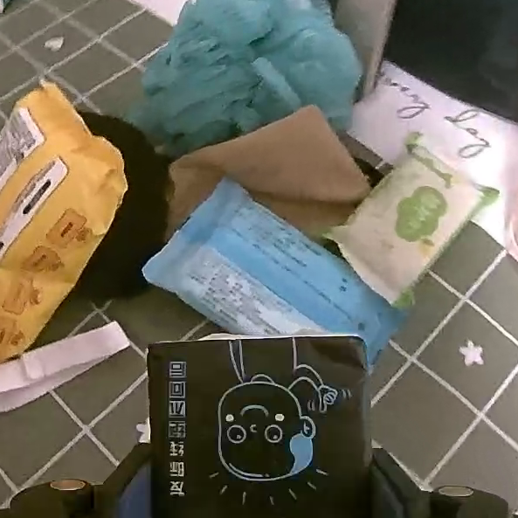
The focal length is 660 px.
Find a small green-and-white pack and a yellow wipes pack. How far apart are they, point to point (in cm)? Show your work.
Small green-and-white pack: at (424, 204), depth ≈ 35.0 cm
Yellow wipes pack: at (50, 188), depth ≈ 27.7 cm
Offset across the image ≈ 18.2 cm
Depth offset = 35.0 - 27.7 = 7.3 cm
Total distance = sqrt(offset across the image^2 + depth offset^2) = sqrt(18.2^2 + 7.3^2) = 19.6 cm
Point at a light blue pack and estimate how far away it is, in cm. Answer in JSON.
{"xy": [244, 267], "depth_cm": 32.9}
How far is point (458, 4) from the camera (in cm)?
34.1
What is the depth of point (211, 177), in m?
0.346
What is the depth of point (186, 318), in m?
0.342
